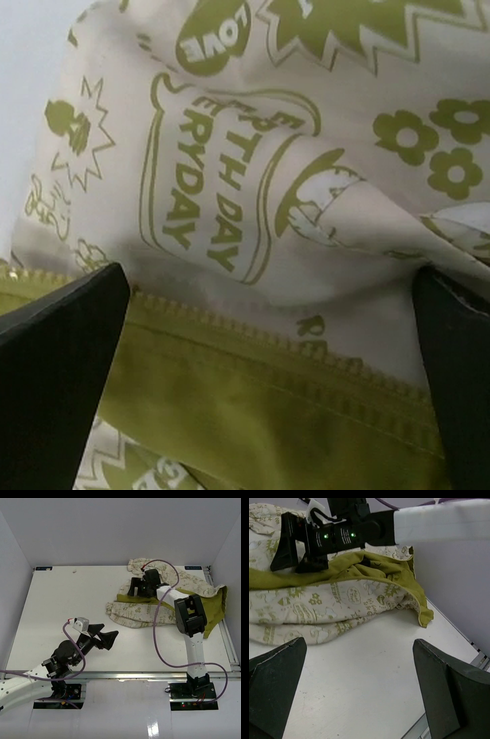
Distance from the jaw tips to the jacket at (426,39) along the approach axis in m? 0.02 metres
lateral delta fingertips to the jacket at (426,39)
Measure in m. 0.04 metres to the right
